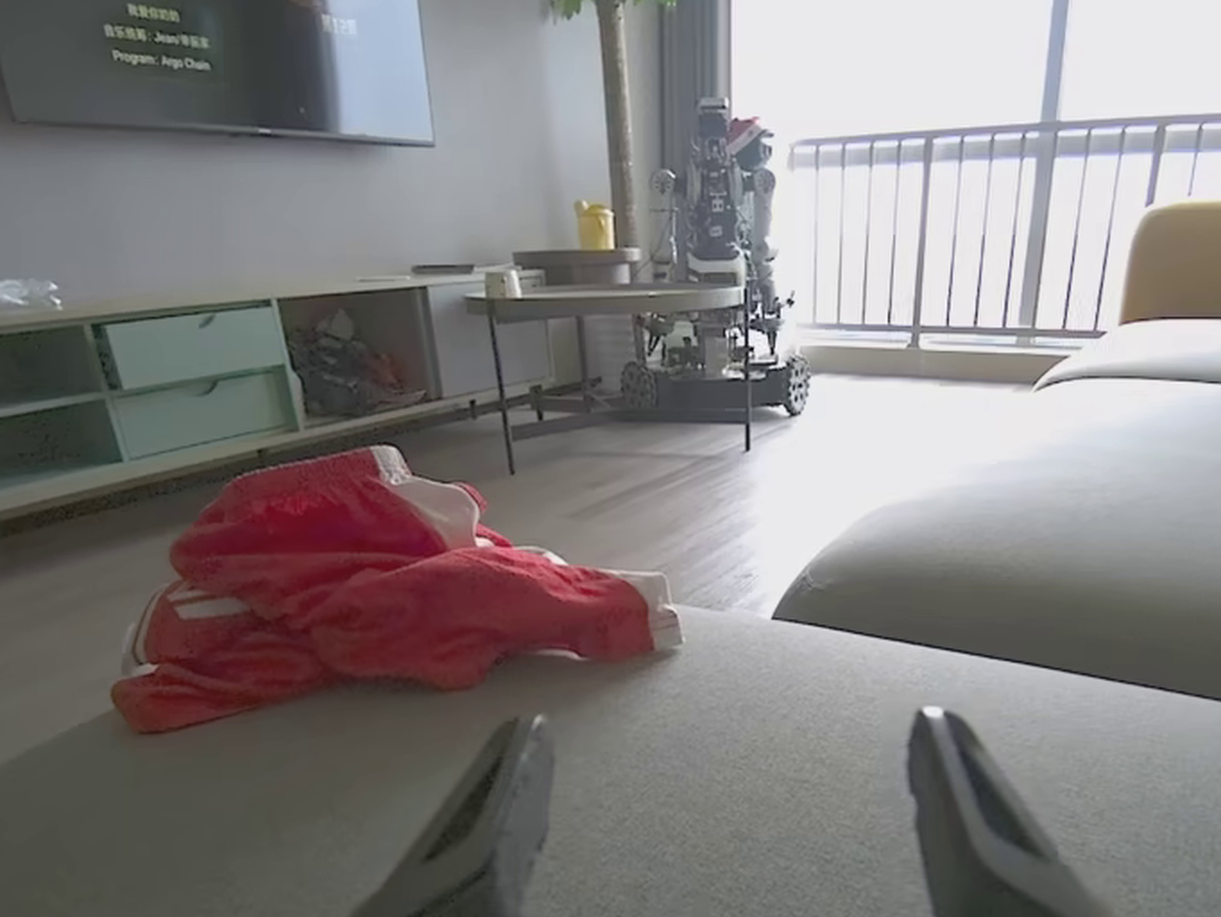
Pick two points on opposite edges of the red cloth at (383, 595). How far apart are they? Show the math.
Real span ≈ 12.6 cm
Edge pixels: (362, 449), (395, 678)
Span in the image = √((395 − 362)² + (678 − 449)²) = 231 px
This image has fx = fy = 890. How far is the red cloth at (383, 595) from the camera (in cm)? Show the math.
Distance from the camera = focal length × real span / span in the image = 890 × 12.6 / 231 = 48.5 cm
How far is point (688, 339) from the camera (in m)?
3.127
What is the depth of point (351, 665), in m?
0.452
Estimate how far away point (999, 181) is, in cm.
333.1
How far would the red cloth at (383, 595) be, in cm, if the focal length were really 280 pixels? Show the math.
Distance from the camera = focal length × real span / span in the image = 280 × 12.6 / 231 = 15.3 cm
